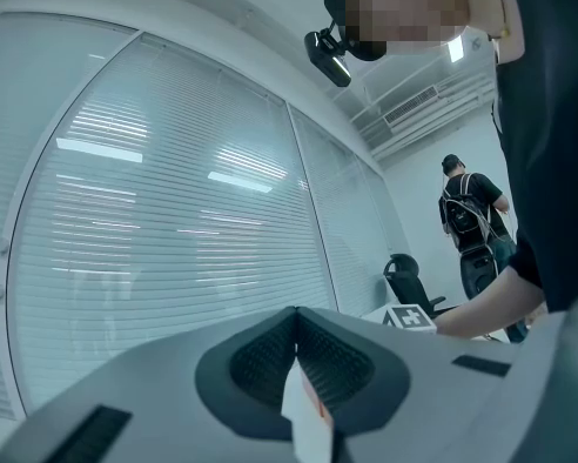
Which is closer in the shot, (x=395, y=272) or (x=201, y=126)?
(x=201, y=126)

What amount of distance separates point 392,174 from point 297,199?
7.997 feet

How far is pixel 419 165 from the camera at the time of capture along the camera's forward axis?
2234 mm

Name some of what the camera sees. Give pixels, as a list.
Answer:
- backpack [471,210]

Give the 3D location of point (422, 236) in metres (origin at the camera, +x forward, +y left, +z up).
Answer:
(2.127, -1.853, -0.100)

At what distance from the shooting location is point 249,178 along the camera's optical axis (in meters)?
0.708

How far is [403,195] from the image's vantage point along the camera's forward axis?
7.807 ft

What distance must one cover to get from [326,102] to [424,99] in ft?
4.455

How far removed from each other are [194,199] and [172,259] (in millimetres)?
200

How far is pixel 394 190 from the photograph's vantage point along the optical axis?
8.172ft

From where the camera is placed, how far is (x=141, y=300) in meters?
0.348

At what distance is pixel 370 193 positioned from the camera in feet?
5.751

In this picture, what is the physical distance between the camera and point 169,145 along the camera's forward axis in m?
0.496

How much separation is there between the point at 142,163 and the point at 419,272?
9.473ft

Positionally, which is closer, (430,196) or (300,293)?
(300,293)

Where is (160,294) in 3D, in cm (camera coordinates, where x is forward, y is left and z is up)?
(38.5, 32.5, -16.4)

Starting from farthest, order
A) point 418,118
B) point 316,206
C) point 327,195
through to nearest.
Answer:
point 418,118 > point 327,195 > point 316,206

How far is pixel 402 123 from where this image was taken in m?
1.974
